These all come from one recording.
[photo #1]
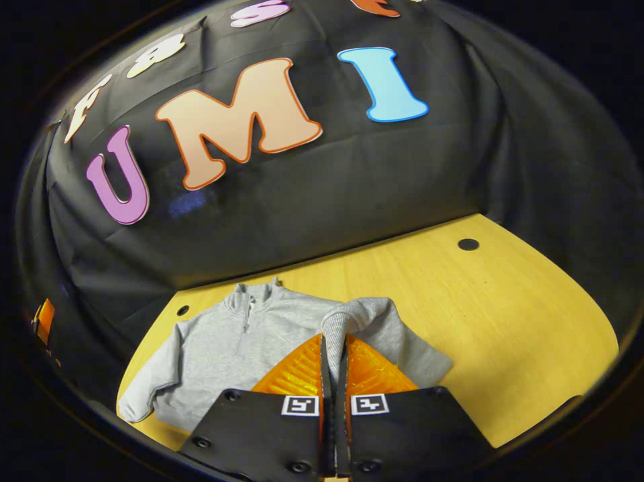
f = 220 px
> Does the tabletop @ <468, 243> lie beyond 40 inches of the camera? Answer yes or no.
no
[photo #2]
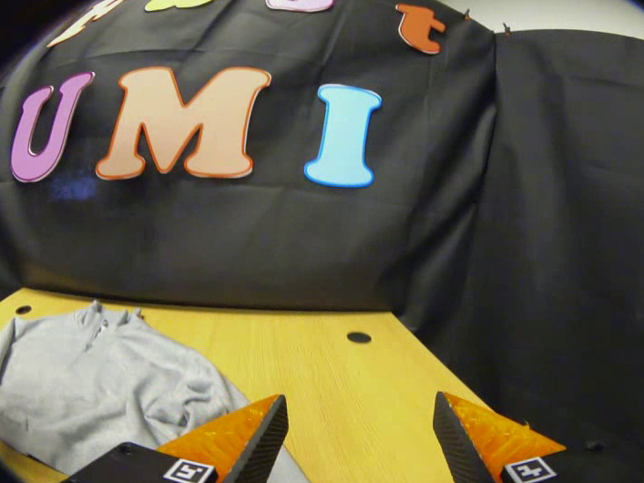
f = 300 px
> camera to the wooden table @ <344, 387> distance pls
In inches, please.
15.9
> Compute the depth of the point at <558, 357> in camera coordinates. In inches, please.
19.1
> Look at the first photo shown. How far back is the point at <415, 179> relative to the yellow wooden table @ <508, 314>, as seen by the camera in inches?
10.9
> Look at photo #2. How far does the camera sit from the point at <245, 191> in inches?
26.5
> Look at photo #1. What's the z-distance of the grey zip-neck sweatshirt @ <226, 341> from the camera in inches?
14.1
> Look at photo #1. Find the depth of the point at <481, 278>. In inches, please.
13.0
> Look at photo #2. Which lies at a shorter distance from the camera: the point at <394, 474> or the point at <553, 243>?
point at <394, 474>
